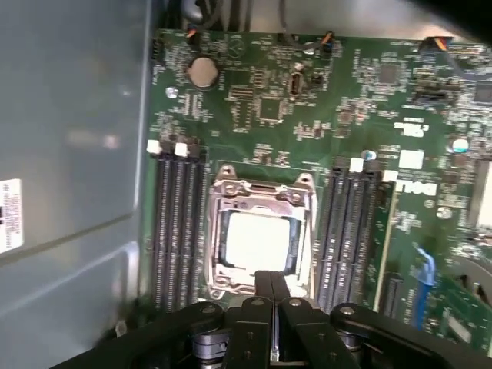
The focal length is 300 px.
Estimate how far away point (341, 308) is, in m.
0.111
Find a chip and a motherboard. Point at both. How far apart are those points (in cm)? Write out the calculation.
Chip: at (388, 71), depth ~ 19.4 cm
Motherboard: at (321, 165), depth ~ 20.7 cm
Gap in the image plane ~ 7.2 cm
Depth gap = 20.7 - 19.4 = 1.3 cm
Distance = sqrt(gap in the image plane**2 + depth gap**2) = sqrt(7.2**2 + 1.3**2) = 7.3 cm
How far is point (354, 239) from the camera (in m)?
0.206
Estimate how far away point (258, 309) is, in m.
0.109
